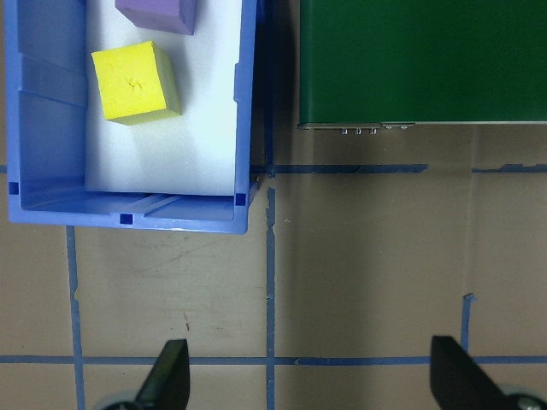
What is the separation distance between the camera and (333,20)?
37.1cm

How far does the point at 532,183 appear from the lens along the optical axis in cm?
45.7

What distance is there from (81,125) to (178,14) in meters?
0.16

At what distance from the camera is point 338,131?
0.45m

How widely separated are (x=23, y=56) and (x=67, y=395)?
40.8 cm

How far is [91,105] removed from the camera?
42.2 centimetres

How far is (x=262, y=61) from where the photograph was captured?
0.44 m

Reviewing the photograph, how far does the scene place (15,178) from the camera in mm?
342

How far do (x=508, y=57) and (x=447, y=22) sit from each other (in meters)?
0.07

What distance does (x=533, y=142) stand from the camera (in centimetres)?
45.1

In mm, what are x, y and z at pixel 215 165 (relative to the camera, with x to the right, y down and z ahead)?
(-65, -43, 423)

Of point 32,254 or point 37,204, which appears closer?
point 37,204

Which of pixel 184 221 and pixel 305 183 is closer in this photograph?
pixel 184 221

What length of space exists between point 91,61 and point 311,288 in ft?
1.16

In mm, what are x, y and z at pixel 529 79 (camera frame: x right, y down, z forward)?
(241, -121, 376)

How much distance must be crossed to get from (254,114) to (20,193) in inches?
9.60

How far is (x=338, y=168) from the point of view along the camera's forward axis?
18.06 inches

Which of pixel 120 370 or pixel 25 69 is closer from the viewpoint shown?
pixel 25 69

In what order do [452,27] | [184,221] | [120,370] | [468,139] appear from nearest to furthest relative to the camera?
[184,221] < [452,27] < [468,139] < [120,370]

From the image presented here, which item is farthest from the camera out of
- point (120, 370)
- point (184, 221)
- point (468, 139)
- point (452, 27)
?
point (120, 370)

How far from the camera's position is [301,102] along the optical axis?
1.269 feet

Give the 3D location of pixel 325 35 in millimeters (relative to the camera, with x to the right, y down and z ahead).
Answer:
(45, -161, 373)

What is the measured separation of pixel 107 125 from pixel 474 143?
40.7 centimetres
